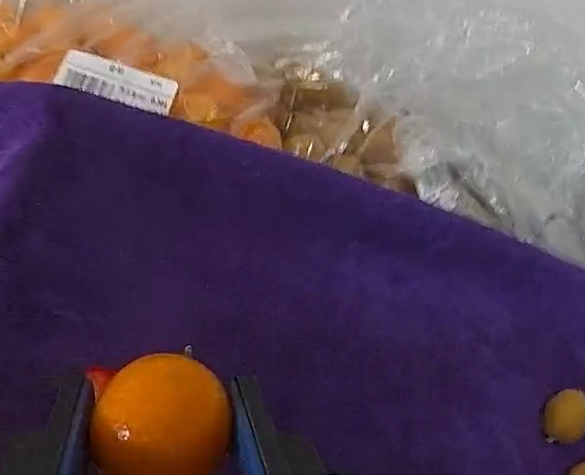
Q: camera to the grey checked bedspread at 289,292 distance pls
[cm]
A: not in view
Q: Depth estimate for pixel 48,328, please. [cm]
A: roughly 14.7 centimeters
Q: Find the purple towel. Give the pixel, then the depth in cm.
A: 322,279, 23.2 centimeters
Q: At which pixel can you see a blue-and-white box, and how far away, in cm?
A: no blue-and-white box in view
